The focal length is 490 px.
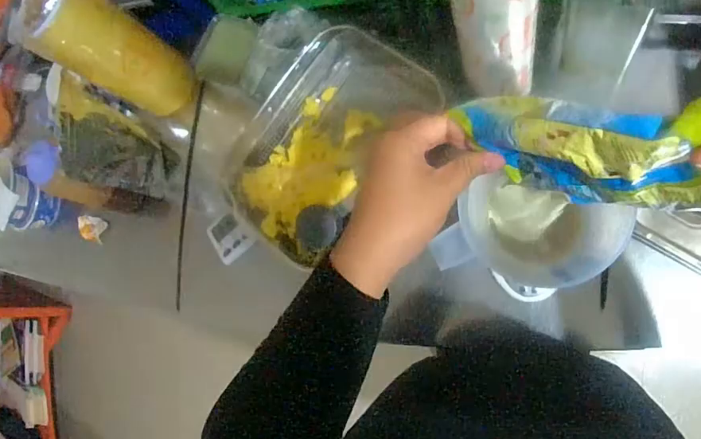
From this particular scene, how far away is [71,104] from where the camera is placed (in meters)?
0.605

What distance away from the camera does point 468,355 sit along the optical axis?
0.609m

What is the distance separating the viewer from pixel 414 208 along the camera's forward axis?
0.348 metres

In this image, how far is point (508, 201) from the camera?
0.527 meters

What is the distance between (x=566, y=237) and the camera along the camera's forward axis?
502 mm

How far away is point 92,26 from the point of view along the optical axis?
0.588 m

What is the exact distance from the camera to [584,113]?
24.1 centimetres

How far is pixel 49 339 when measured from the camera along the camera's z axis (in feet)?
5.835

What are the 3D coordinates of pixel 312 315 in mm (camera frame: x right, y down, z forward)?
(-31, 73, 369)

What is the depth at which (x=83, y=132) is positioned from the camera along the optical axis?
620mm

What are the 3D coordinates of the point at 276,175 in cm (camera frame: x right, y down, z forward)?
(-10.2, -5.8, 66.6)
